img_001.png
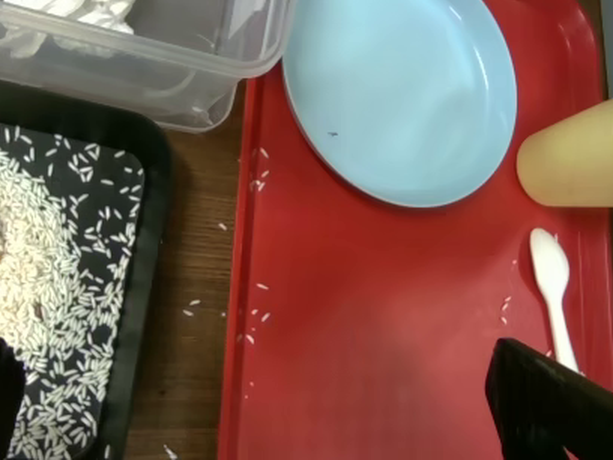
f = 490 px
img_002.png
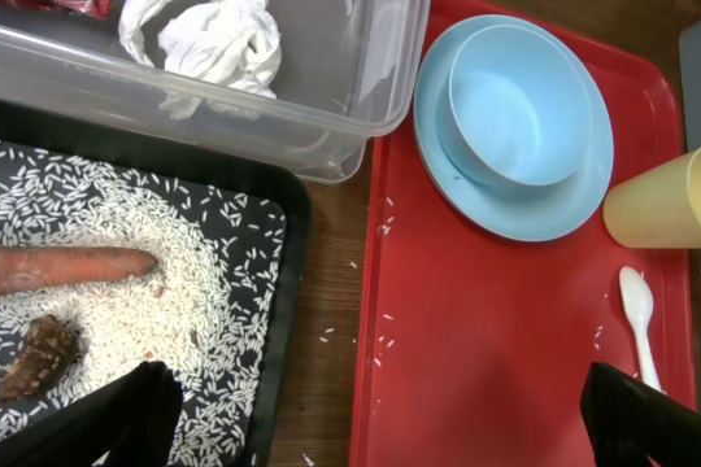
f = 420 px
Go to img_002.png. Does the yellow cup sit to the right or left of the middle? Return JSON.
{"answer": "right"}
